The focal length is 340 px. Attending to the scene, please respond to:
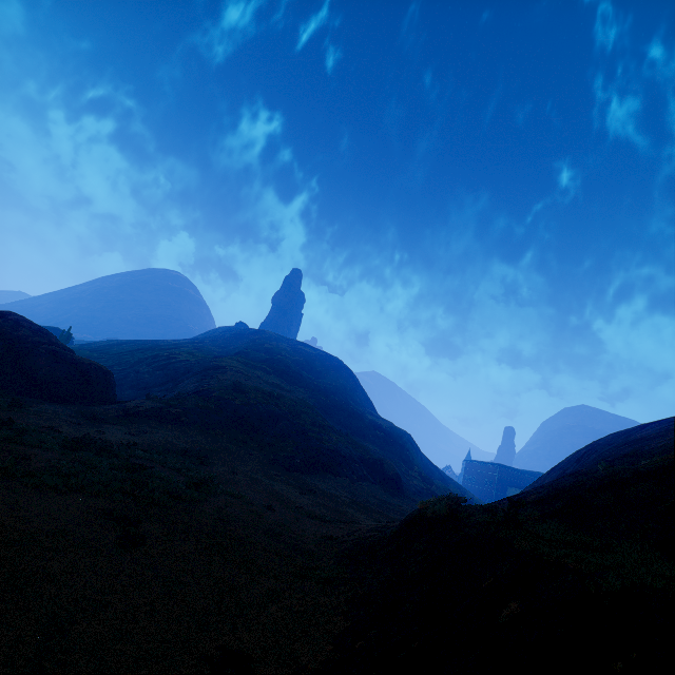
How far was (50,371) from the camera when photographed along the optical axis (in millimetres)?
22594

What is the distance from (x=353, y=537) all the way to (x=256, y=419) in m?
21.6

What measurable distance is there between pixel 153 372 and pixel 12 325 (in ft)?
78.0

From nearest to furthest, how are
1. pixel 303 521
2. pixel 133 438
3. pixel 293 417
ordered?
pixel 303 521 → pixel 133 438 → pixel 293 417

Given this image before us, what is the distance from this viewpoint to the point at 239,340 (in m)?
77.8

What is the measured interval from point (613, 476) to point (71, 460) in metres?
15.5

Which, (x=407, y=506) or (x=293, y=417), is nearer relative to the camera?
(x=407, y=506)

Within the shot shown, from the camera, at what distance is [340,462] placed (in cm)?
3203

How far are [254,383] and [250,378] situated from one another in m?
2.24

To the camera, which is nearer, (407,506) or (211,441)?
(211,441)

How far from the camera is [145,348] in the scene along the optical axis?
62188 millimetres

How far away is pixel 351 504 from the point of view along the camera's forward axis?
2102cm

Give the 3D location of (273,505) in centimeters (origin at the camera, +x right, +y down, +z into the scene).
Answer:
(-259, 684, 1372)

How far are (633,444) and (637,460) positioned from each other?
28.9 ft

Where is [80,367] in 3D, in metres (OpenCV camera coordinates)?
(-18.25, 2.14, 23.98)

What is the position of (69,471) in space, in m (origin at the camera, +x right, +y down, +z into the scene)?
(-7.42, 3.72, 9.34)

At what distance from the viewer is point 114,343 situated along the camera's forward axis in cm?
6862

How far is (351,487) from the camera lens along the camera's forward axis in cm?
2905

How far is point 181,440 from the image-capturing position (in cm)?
2153

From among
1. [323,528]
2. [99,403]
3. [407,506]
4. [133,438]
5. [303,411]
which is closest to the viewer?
[323,528]

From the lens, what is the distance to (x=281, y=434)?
31.0 m

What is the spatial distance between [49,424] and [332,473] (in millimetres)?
21188

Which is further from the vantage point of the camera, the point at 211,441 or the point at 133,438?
the point at 211,441
